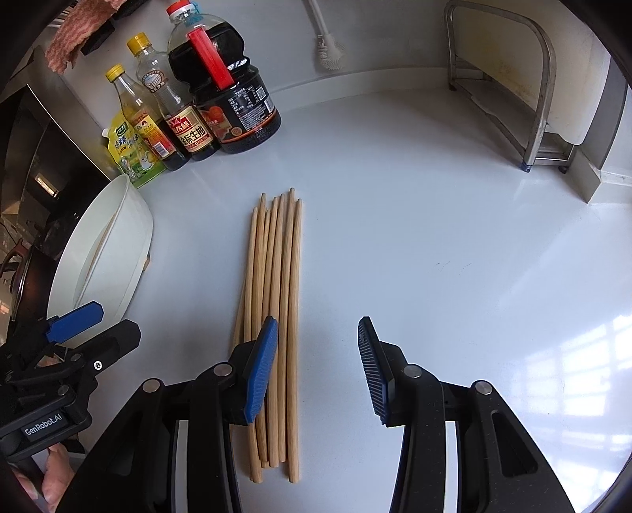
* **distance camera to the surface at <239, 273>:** 21.0 cm
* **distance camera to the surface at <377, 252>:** 18.2 cm
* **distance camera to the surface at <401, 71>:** 26.5 cm
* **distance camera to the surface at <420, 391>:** 6.6 cm
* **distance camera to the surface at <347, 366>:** 15.0 cm
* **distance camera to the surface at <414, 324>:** 15.0 cm
